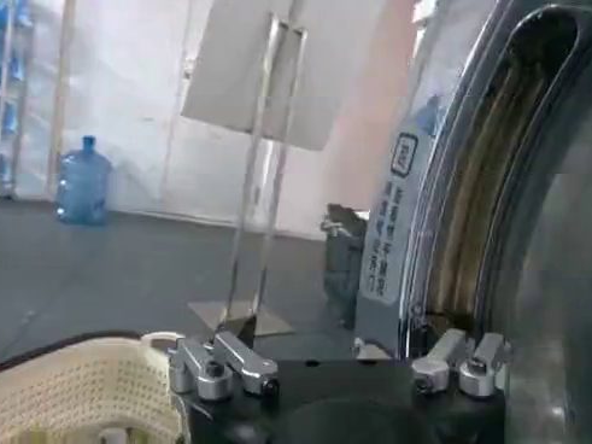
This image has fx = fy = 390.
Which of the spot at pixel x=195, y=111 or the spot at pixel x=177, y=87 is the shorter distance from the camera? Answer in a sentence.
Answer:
Between the spot at pixel x=195, y=111 and the spot at pixel x=177, y=87, the lens is nearest to the spot at pixel x=195, y=111.
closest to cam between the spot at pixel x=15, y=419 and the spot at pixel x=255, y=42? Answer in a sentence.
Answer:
Between the spot at pixel x=15, y=419 and the spot at pixel x=255, y=42, the one that comes first in depth is the spot at pixel x=15, y=419.
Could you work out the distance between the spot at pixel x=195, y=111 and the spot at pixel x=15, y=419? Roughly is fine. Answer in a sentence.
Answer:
The distance separating the spot at pixel x=195, y=111 and the spot at pixel x=15, y=419 is roughly 1.0 m.
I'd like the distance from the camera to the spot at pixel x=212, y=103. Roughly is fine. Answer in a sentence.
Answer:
In this image, the depth of the spot at pixel x=212, y=103 is roughly 1.3 m.
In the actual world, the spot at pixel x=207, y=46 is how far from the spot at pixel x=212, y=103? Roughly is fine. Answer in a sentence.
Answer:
In the real scene, the spot at pixel x=207, y=46 and the spot at pixel x=212, y=103 are separated by 0.2 m, point to point.
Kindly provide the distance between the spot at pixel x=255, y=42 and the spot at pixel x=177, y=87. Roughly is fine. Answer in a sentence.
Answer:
Between the spot at pixel x=255, y=42 and the spot at pixel x=177, y=87, the distance is 2.0 m.
